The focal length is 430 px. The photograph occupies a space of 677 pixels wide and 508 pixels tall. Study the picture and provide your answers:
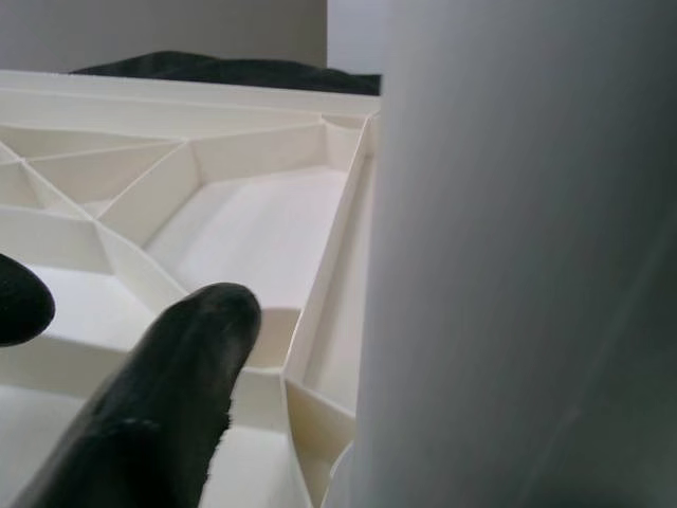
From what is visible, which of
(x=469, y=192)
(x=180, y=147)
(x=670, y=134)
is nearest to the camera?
(x=670, y=134)

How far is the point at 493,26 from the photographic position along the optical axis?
6.0 centimetres

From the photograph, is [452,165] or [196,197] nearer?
[452,165]

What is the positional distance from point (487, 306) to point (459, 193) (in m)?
0.02

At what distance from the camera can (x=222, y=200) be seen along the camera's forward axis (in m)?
0.28

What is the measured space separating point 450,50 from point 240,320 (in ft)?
0.20

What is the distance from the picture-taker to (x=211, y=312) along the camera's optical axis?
3.17 inches

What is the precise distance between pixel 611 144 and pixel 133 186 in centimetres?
22.1

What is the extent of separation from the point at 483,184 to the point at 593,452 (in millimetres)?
35

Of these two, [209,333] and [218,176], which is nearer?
[209,333]

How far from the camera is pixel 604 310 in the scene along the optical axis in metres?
0.04

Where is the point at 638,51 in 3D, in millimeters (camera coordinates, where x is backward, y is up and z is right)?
(-50, 23, 35)

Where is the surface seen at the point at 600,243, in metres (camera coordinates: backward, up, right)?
(-0.041, 0.000, 0.025)

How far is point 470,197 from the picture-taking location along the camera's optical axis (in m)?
0.06

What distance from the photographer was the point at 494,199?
46 millimetres

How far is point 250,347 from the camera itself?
0.09 metres

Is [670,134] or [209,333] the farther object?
[209,333]

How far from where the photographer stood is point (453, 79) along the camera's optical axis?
2.72 inches

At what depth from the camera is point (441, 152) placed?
6.9 cm

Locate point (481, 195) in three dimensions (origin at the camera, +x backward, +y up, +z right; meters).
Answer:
(-0.062, 0.008, 0.021)

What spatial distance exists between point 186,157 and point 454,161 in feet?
0.79

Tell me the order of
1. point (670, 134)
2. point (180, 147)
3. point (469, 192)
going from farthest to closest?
1. point (180, 147)
2. point (469, 192)
3. point (670, 134)

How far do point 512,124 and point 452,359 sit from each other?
2.7cm
